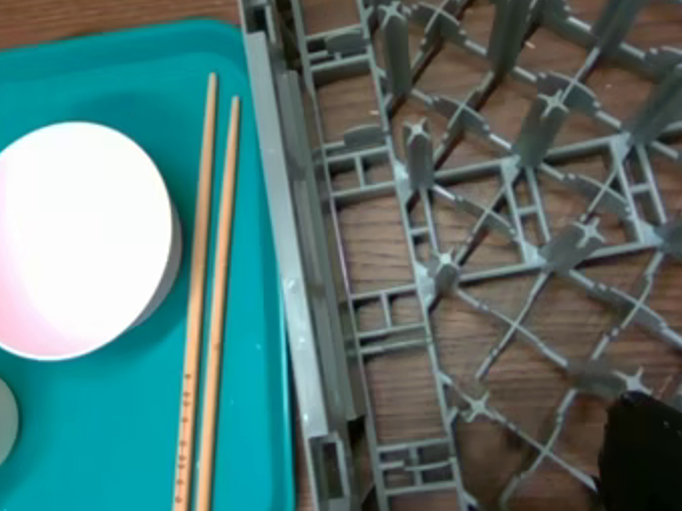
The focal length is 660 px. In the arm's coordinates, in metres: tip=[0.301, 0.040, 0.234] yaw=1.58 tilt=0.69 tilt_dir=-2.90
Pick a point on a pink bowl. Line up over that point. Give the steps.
Pink bowl: at (65, 240)
Where the gripper would land: (382, 369)
Error right in the image ≈ -0.174 m
Error up in the image ≈ 0.068 m
Image right, in the arm's axes = (cos(yaw), sin(yaw)) = (cos(1.58), sin(1.58)) = (-0.009, 1.000)
Image up, in the arm's axes = (-sin(yaw), cos(yaw)) = (-1.000, -0.009)
Move = error right × image right + error up × image up = -0.174 × (-0.009, 1.000) + 0.068 × (-1.000, -0.009) = (-0.066, -0.175) m
Goal = tip + move = (0.301, 0.040) + (-0.066, -0.175) = (0.235, -0.135) m
Distance to move = √((-0.066)² + (-0.175)²) = 0.187 m
Lined up already (within 0.02 m)? 0.187 ≥ 0.02, so no
